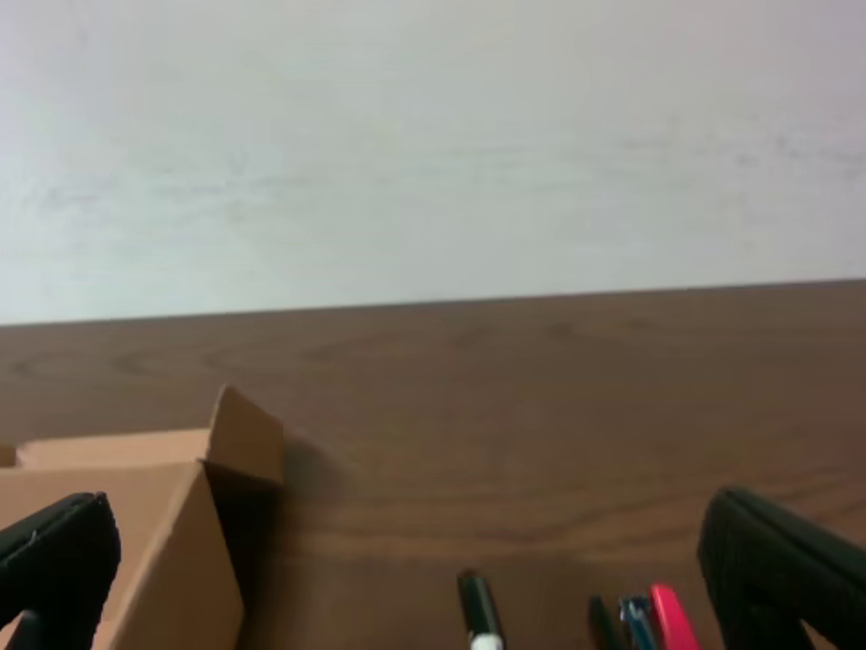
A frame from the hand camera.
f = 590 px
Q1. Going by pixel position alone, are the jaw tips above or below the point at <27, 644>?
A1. above

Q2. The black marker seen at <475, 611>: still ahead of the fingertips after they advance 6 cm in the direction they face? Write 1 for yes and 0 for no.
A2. 1

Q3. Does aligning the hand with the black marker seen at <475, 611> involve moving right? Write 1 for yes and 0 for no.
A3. 1

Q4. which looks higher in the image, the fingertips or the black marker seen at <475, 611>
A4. the fingertips

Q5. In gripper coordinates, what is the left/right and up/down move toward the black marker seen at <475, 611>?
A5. right by 3.9 cm, down by 17.3 cm

